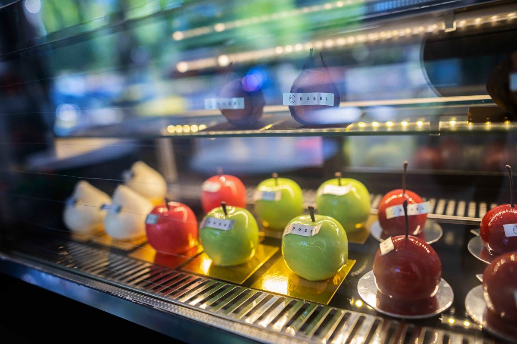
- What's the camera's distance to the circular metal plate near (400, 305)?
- 0.466 m
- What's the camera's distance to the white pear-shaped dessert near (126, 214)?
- 0.658 m
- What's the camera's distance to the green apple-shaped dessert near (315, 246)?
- 0.498 m
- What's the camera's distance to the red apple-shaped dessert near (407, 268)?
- 0.457 m
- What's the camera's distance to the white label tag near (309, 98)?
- 0.510 m
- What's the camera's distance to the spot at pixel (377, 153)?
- 0.774 m
